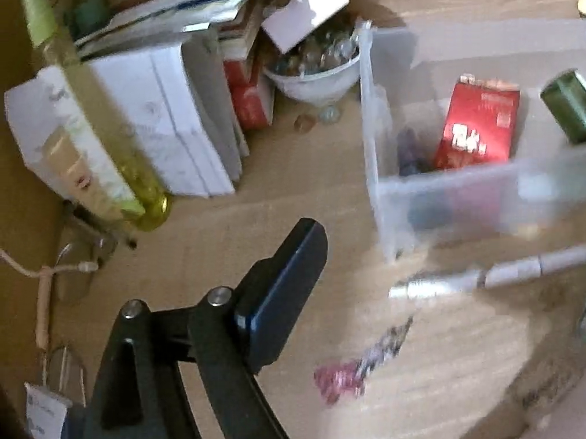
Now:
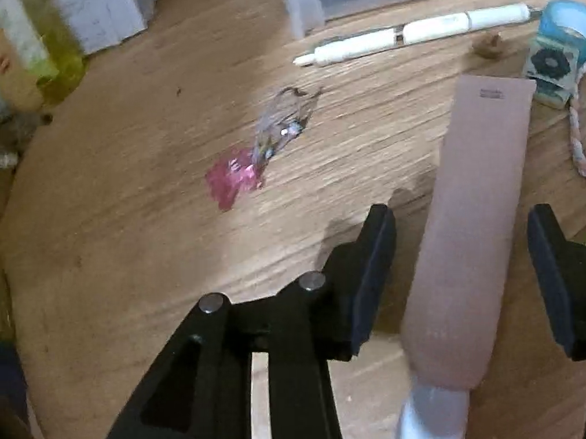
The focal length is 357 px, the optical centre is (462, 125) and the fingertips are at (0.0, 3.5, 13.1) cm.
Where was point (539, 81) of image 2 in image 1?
out of view
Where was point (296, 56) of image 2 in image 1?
[389, 285]
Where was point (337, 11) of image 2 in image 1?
[426, 239]
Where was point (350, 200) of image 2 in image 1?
[432, 418]
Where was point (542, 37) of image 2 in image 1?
out of view
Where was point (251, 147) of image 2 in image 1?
[353, 363]
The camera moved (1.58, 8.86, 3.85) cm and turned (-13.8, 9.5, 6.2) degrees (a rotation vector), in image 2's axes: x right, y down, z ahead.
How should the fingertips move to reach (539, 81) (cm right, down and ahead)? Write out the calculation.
In image 1: out of view, so can't triangulate
Estimated depth ≈ 16.2 cm
Right of the camera = (x - centre x) · depth / focal length = (539 - 462) · 16.2 / 357 = 3.5 cm
Down from the camera = (y - centre y) · depth / focal length = (81 - 125) · 16.2 / 357 = -2.0 cm
From the fingertips = (right, down, depth) - fingertips = (3.5, -2.0, 16.2) - (0.0, 3.5, 13.1) = (3.5, -5.5, 3.1) cm
If I closed now, would that point be between the fingertips? no
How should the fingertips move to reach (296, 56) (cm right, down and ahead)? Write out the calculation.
In image 1: (389, 285)
Lens distortion: too large to triangulate
Estimated depth ≈ 17.1 cm
Right of the camera ≈ -8.7 cm
Down from the camera ≈ -3.6 cm
From the fingertips = (right, down, depth) - fingertips = (-8.7, -3.6, 17.1) - (0.0, 3.5, 13.1) = (-8.7, -7.1, 4.0) cm
If I closed now, would that point be between the fingertips? no
